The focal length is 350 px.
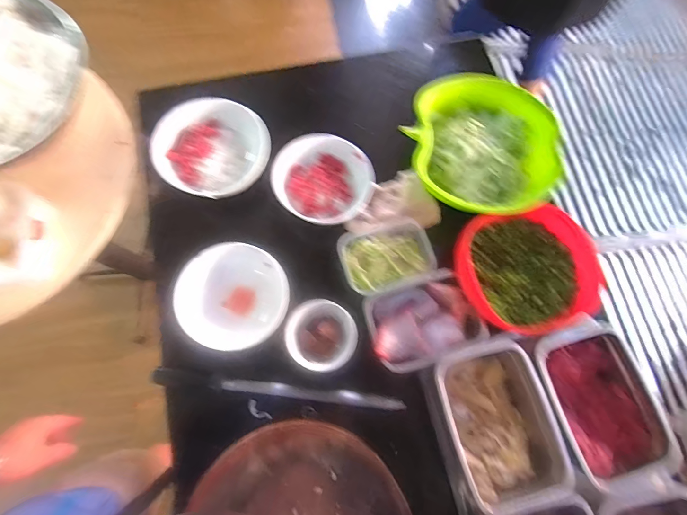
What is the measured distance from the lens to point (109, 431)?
3.853 ft

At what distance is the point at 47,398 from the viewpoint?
46.35 inches

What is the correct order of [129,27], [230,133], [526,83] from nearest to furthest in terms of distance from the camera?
[230,133], [526,83], [129,27]

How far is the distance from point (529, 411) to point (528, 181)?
404 mm

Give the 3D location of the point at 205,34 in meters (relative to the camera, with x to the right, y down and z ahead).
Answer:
(-0.681, -1.095, 1.726)

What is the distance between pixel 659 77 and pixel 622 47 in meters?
0.231

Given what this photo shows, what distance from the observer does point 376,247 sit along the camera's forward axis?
2.062 ft

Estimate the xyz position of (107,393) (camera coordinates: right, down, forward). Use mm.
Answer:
(-806, 465, 1199)

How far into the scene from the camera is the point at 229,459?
1.678 ft

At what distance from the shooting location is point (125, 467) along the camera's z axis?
24.11 inches

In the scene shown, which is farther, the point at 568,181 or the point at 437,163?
the point at 568,181

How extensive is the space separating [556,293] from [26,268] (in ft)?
2.799

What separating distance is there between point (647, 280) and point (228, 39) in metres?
2.190

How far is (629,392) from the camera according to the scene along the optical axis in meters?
0.529

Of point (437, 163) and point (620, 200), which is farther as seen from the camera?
point (620, 200)

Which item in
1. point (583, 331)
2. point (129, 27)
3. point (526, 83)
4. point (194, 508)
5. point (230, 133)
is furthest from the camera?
point (129, 27)

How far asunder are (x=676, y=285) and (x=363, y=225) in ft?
5.055

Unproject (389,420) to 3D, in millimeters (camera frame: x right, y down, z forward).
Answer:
(84, 301, 648)

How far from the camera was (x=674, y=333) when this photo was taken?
4.551 feet

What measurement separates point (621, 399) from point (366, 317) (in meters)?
0.395

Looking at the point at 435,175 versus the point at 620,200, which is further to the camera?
the point at 620,200

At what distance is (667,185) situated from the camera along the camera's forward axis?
154.8 cm

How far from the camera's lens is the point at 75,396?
118.1cm
